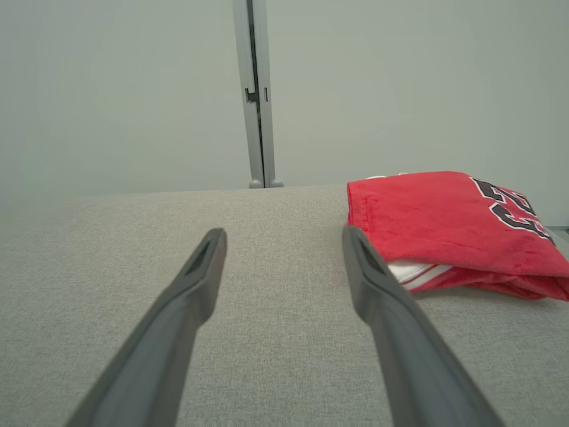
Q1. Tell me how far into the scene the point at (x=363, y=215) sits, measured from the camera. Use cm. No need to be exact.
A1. It's roughly 31cm from the lens.

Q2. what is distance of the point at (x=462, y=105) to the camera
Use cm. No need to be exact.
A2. Close to 78cm.

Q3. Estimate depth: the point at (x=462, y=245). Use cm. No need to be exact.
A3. Approximately 28cm.

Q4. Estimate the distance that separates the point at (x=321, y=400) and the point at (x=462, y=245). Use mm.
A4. Just about 185mm.

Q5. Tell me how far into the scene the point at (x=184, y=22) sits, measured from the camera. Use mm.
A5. It's roughly 699mm from the lens.

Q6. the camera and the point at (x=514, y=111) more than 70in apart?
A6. No.

